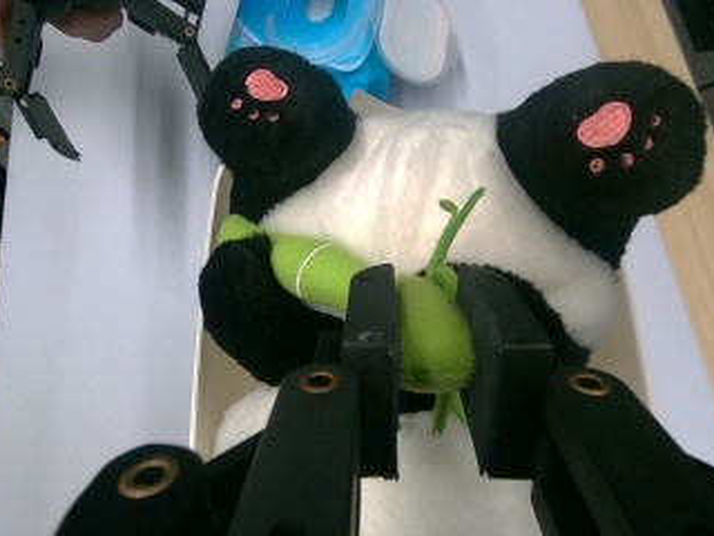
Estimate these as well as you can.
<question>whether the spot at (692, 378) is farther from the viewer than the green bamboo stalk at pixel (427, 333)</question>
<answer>Yep</answer>
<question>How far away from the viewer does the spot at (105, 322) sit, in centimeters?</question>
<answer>I'd estimate 36.0 cm.</answer>
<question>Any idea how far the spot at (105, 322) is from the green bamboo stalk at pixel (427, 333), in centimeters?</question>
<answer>Around 33.5 cm.</answer>
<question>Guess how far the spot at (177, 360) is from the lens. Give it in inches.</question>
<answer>Close to 13.8 in.</answer>
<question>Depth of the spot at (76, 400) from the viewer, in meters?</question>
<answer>About 0.343 m.</answer>
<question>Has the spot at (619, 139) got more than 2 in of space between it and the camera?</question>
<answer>Yep</answer>
